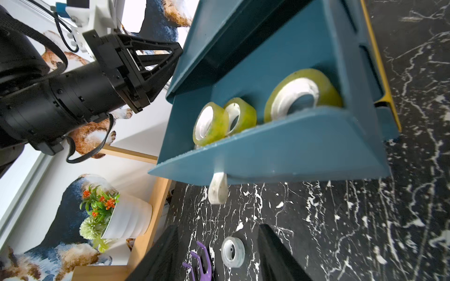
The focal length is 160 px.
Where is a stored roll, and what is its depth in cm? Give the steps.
Position in the image: (307, 82)
Endpoints: (268, 99), (332, 85)
Size in the image = sqrt((332 - 268)^2 + (99 - 85)^2) = 66 px
Real size ≈ 4.4 cm
Distance from the camera = focal length * real size / size in the image = 160 * 4.4 / 66 = 10.7 cm
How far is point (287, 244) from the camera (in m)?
0.240
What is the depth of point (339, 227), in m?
0.199
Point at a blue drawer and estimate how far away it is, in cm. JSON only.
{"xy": [293, 36], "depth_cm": 15.3}
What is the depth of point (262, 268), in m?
0.089
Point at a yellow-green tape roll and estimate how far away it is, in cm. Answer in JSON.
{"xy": [239, 110], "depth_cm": 15.5}
